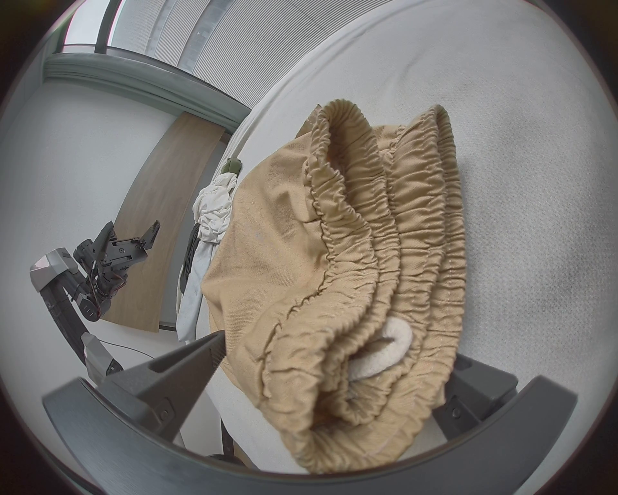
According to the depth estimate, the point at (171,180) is 811 millimetres from the camera.
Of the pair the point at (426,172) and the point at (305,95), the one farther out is the point at (305,95).
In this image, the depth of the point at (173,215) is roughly 806 millimetres.
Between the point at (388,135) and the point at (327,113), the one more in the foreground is the point at (327,113).
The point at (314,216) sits 95 millimetres from the camera.
